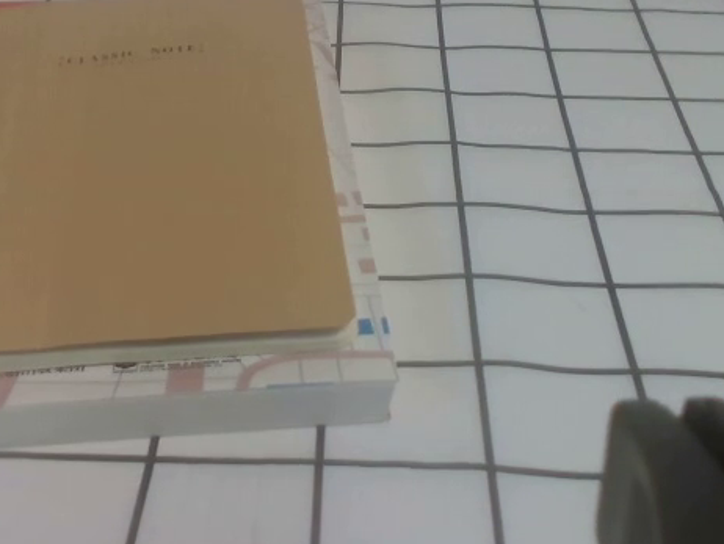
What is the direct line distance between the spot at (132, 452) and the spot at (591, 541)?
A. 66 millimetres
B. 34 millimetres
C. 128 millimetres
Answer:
C
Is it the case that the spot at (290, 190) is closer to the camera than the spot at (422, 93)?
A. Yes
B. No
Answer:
A
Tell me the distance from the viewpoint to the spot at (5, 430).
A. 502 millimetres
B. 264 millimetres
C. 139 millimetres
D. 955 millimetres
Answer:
B
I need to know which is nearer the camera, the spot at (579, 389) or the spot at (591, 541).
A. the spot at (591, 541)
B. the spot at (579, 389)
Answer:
A
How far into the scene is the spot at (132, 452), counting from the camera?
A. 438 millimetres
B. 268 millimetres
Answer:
B
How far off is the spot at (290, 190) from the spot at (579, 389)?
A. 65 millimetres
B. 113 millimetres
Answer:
B
